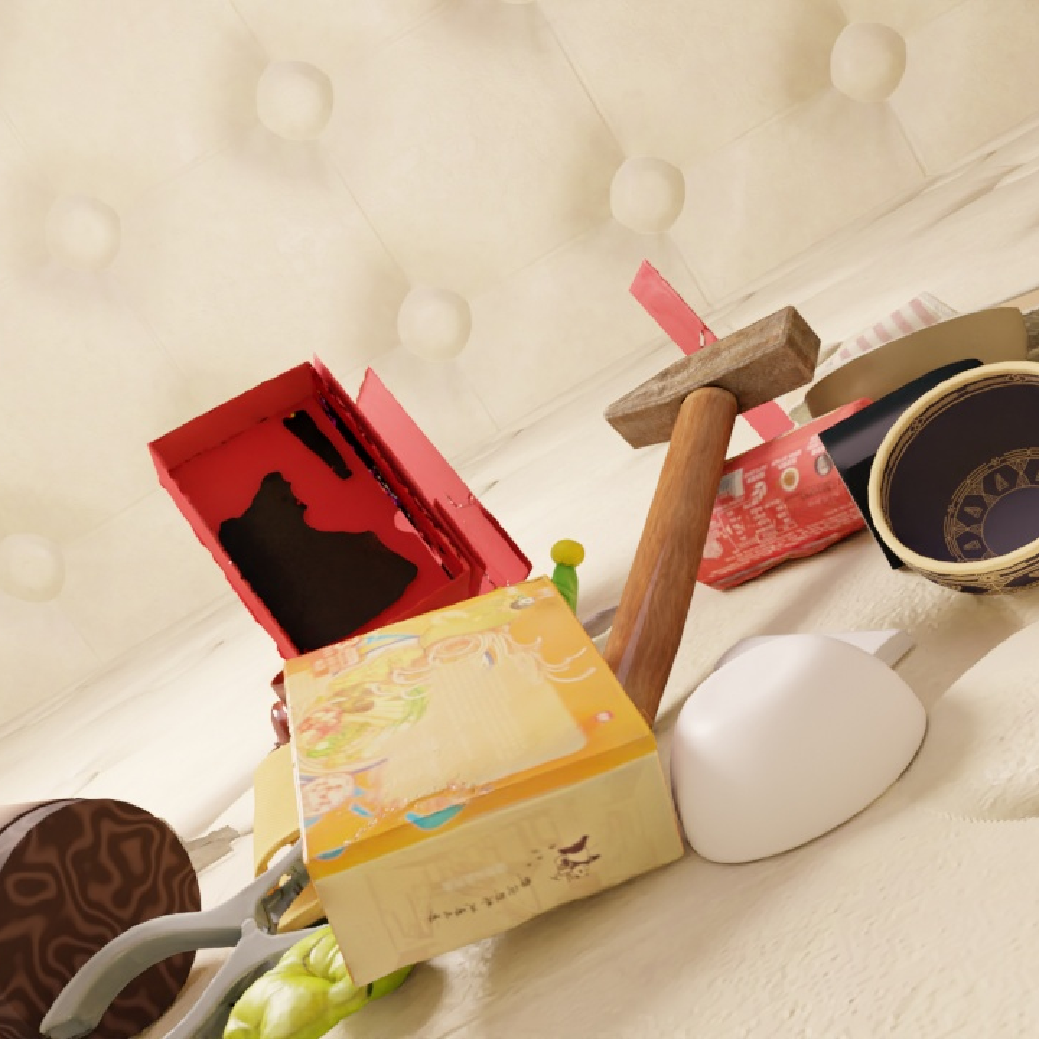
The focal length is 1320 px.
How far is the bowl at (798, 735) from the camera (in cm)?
55.3
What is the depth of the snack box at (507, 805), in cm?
60.9
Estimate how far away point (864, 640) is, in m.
0.655
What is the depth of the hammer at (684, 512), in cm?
79.0
